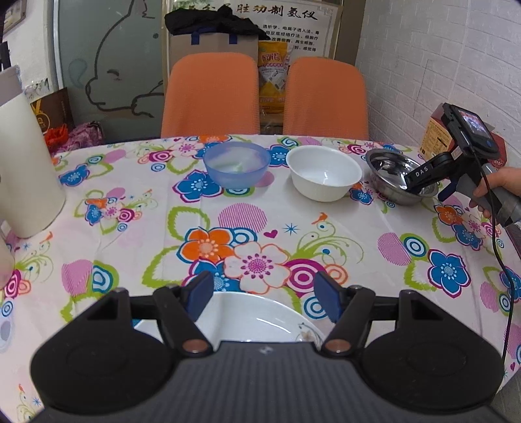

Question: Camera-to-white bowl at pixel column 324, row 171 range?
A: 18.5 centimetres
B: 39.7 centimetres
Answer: B

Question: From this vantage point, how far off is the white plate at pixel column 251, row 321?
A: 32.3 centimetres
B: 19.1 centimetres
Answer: B

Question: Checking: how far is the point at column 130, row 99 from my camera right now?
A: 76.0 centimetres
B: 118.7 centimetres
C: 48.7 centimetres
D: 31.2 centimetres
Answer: B

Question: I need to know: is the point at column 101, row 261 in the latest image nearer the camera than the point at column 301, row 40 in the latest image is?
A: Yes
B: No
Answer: A

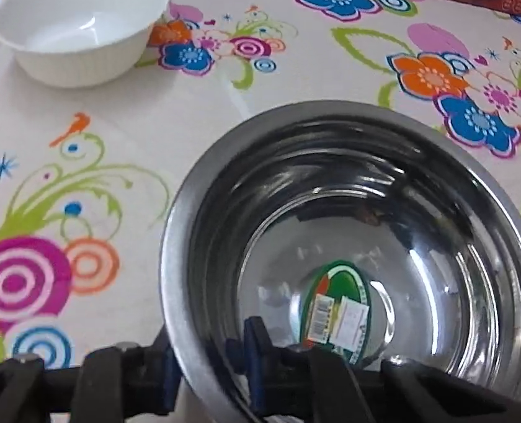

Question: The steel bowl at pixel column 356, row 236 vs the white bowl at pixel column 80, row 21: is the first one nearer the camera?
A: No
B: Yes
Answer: B

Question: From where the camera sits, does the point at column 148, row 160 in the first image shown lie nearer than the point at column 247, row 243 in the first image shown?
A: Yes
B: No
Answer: B

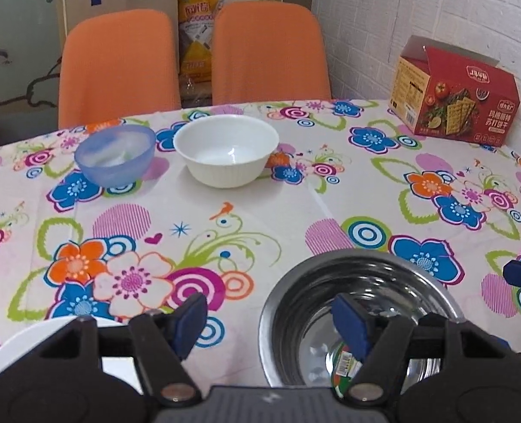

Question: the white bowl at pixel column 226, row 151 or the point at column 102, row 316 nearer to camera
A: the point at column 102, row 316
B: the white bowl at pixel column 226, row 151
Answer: A

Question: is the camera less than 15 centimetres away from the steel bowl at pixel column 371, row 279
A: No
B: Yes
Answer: A

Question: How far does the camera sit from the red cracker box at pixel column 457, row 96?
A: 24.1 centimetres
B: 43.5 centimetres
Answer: B

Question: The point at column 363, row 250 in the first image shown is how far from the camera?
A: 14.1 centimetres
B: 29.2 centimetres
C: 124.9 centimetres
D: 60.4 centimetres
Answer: B

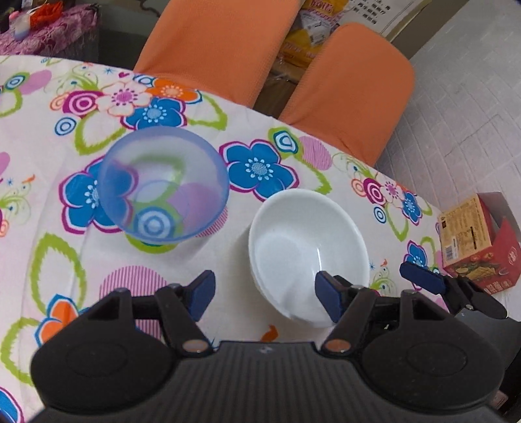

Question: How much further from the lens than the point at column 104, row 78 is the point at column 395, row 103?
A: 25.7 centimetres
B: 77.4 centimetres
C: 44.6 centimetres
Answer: C

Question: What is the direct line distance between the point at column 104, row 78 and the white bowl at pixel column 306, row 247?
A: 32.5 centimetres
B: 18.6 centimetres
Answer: A

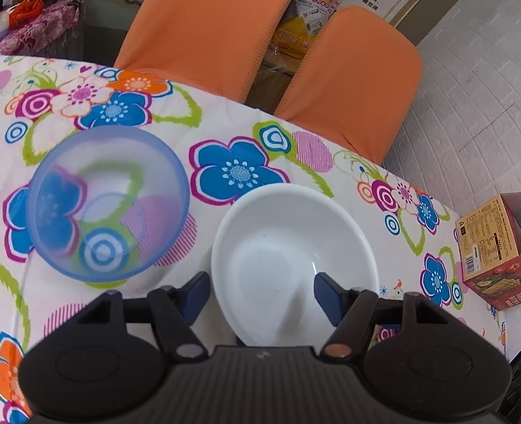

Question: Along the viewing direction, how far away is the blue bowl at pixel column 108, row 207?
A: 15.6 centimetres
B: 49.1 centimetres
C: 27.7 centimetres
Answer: A

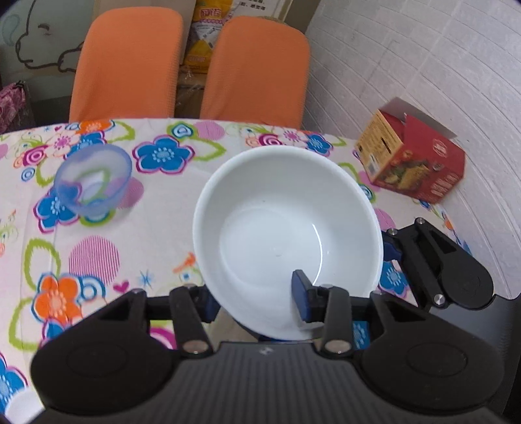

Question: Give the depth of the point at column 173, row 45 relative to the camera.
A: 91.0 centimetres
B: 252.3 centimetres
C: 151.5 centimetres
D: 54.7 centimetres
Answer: D

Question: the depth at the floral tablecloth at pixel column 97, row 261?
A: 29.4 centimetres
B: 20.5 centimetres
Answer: B

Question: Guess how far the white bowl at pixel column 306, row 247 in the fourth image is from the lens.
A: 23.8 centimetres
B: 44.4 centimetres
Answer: A

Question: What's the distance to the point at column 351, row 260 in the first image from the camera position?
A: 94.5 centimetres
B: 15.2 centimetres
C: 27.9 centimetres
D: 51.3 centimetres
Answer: C

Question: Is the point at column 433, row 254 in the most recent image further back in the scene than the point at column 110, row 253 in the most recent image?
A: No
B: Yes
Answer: A

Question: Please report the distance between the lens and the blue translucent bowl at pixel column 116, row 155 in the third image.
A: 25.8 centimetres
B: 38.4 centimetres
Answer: B

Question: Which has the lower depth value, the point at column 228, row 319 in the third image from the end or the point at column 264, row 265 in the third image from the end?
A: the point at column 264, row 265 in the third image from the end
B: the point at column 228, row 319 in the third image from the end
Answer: B

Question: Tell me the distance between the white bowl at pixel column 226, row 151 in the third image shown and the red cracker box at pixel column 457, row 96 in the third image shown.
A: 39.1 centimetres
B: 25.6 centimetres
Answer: A

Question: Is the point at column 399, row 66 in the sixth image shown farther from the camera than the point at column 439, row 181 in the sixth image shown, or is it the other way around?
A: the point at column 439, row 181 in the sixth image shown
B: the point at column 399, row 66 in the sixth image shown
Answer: B

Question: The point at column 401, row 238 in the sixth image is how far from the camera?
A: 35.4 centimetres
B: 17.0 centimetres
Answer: B

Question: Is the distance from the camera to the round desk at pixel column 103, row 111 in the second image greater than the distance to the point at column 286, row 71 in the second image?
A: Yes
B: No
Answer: B

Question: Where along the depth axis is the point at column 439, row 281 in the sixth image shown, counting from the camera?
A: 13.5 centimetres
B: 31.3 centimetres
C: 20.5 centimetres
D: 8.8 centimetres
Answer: A

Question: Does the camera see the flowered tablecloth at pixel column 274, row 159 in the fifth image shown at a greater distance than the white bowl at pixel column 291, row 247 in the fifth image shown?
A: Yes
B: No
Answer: A

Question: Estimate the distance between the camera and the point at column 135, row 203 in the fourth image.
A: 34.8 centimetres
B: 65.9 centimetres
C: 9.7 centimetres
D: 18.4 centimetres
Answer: D

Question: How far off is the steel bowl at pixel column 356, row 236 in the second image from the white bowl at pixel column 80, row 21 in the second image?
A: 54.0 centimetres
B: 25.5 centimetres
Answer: B

